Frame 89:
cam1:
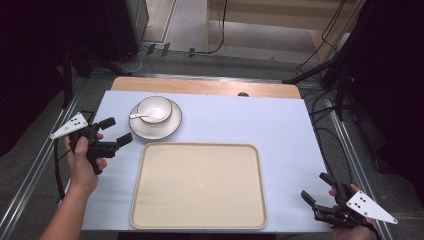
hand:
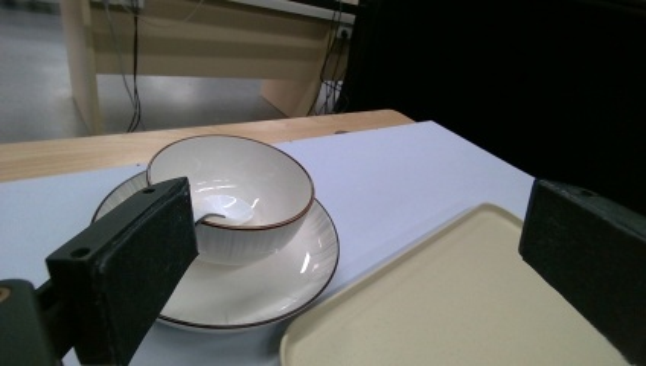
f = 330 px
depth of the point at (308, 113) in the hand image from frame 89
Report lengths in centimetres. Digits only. 202.2
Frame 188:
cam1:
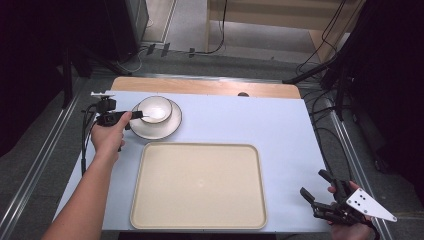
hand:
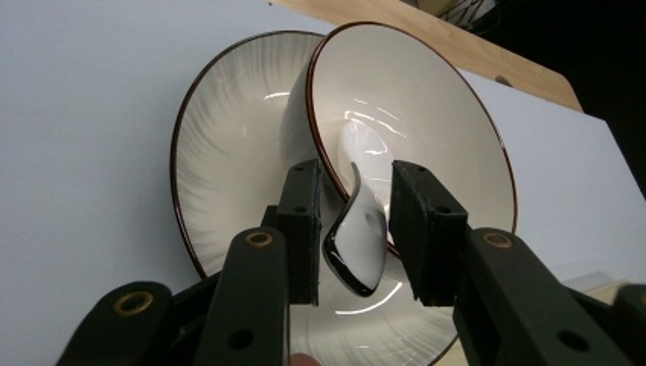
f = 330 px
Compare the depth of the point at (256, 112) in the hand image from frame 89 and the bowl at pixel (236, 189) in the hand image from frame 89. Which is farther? point at (256, 112) in the hand image from frame 89
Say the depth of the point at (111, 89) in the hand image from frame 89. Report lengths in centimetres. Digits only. 187.5
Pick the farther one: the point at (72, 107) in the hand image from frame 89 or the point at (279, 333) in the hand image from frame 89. point at (72, 107) in the hand image from frame 89
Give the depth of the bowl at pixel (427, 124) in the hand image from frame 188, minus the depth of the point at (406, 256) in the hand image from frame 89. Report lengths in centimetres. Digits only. -13.2
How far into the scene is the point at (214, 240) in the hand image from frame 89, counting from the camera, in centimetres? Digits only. 19.9
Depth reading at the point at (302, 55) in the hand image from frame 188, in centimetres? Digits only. 18.9
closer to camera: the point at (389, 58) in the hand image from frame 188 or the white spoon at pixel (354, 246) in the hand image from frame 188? white spoon at pixel (354, 246) in the hand image from frame 188
